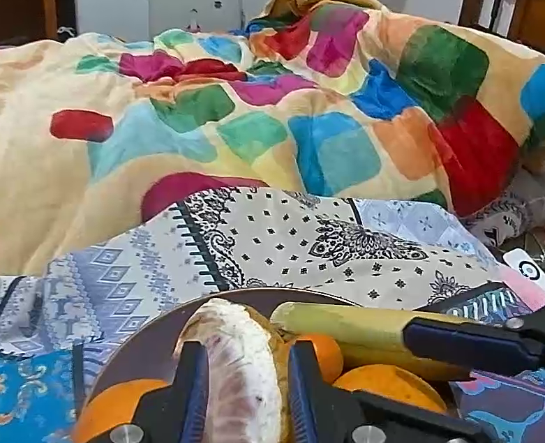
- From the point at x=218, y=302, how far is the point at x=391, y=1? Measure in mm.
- 2087 mm.
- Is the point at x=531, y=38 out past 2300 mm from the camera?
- No.
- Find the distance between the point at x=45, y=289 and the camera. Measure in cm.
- 33.7 cm.
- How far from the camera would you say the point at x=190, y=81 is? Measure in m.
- 0.685 m.
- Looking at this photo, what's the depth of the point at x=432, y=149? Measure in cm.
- 55.6 cm.
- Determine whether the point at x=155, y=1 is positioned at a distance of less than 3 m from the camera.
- Yes.
